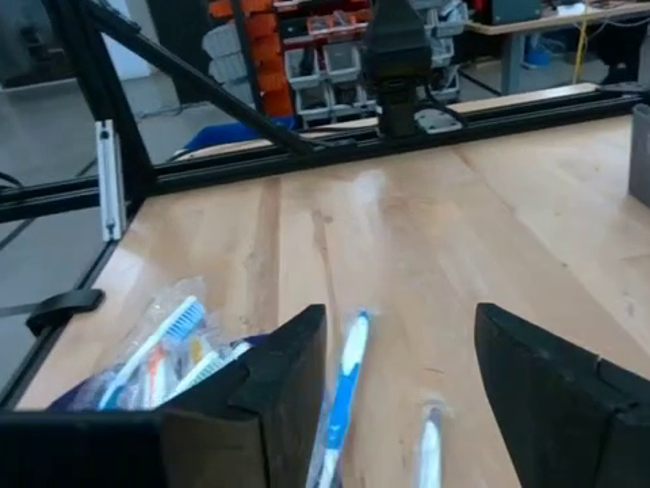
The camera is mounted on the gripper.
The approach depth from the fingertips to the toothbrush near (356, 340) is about 0.161m.
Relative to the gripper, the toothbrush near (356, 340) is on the left.
